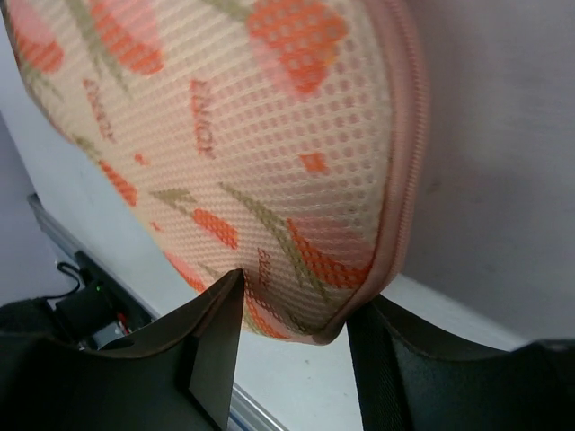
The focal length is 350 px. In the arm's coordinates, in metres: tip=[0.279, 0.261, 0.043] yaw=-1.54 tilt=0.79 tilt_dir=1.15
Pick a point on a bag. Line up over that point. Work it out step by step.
Bag: at (256, 129)
Where the gripper would land: (291, 263)
Offset right in the image ≈ 0.006 m, ignoring height (the point only appears left of the landing spot because of the viewpoint)
Offset up in the image ≈ 0.063 m
Image right, in the arm's axes = (cos(yaw), sin(yaw)) = (cos(-1.54), sin(-1.54)) = (0.031, -1.000)
Image up, in the arm's axes = (-sin(yaw), cos(yaw)) = (1.000, 0.031)
Move = offset right × image right + offset up × image up = 0.006 × (0.031, -1.000) + 0.063 × (1.000, 0.031) = (0.063, -0.004) m
Target = tip + move = (0.279, 0.261) + (0.063, -0.004) = (0.342, 0.257) m
Distance to move = √(0.063² + (-0.004)²) = 0.063 m
Lined up before moving (within 0.02 m)? 0.063 ≥ 0.02, so no
